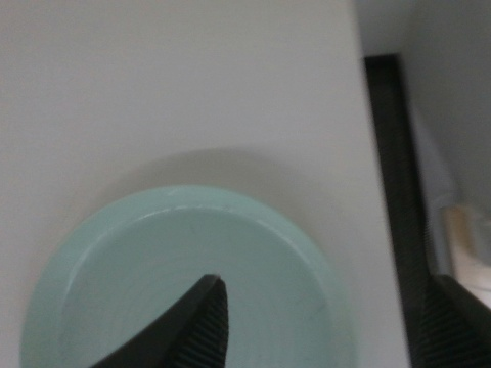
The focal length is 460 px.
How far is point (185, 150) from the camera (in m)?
0.284
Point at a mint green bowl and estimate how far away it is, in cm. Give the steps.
Location: (174, 234)
Edge pixels: (41, 277), (335, 277)
Apparent size = 335 - 41 = 294 px
True size ~ 17.5 cm
Depth = focal length * true size / apparent size = 460 * 17.5 / 294 = 27.4 cm
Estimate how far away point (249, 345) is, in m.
0.272
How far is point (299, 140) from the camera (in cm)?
27.7
